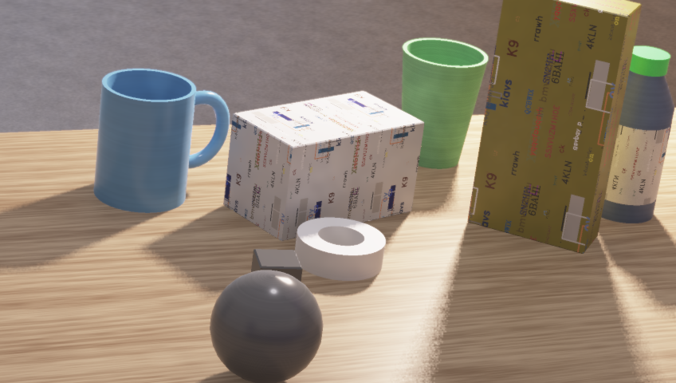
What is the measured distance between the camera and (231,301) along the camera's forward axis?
1.08m

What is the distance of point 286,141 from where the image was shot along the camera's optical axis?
127.9cm

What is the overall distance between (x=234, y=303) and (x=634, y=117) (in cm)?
42.1

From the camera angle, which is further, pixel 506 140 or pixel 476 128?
pixel 476 128

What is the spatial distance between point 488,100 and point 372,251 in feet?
0.51

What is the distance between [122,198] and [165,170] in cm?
3.6

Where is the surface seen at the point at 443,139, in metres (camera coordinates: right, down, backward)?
(0.082, -0.040, -1.448)

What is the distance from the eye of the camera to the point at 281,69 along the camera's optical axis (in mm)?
3553

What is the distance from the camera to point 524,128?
1.33 metres

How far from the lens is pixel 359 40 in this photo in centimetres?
377.7

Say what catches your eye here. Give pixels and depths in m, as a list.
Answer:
- mug (151, 139): 1.295 m
- box (553, 118): 1.318 m

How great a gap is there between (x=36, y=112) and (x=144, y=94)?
1887 millimetres

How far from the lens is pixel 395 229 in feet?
4.41

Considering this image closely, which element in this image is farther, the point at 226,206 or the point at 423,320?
the point at 226,206

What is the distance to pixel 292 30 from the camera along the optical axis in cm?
378.1

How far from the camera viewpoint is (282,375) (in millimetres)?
1088

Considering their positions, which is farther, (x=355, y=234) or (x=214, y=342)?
(x=355, y=234)

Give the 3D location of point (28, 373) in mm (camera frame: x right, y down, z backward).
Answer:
(-180, 105, -1087)
